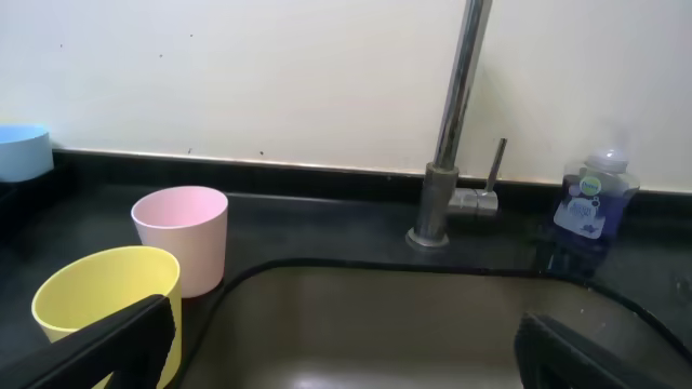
The distance from the yellow cup at pixel (123, 275) to the soap bottle at pixel (599, 185) is 50 centimetres.
Between the blue cup at pixel (25, 141) and the yellow cup at pixel (123, 275), the one that comes first in depth is the yellow cup.
